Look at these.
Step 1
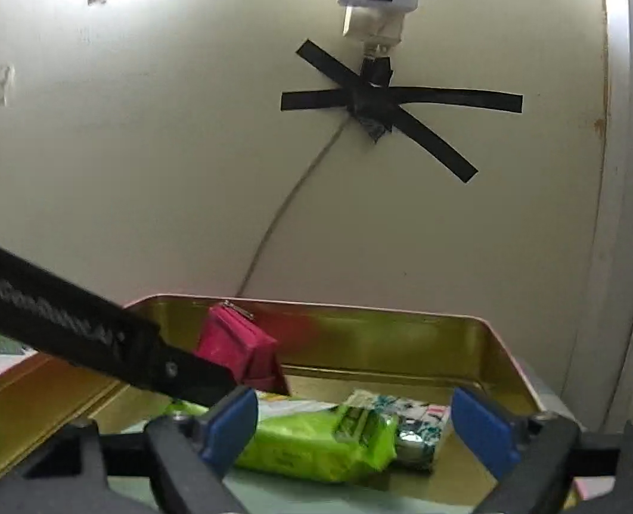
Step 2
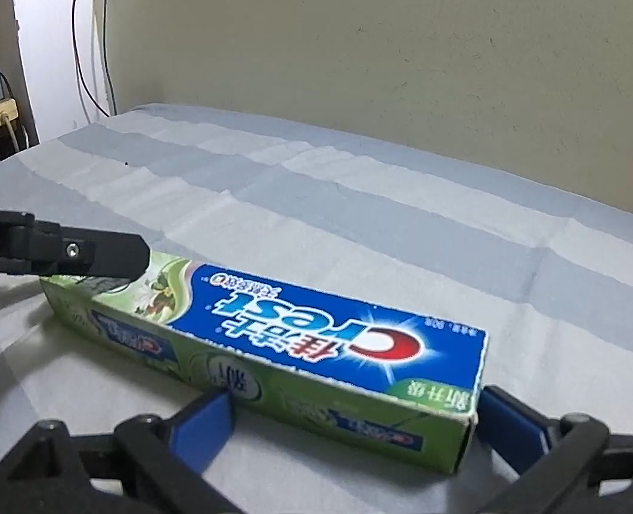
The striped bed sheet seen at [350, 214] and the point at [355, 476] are 16.8 centimeters apart.
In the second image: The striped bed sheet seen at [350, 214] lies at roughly 26.4 centimeters from the camera.
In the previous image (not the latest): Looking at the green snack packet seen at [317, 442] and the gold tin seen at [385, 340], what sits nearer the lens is the green snack packet.
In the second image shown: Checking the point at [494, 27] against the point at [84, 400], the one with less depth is the point at [84, 400].
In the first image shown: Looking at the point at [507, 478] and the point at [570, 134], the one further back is the point at [570, 134].
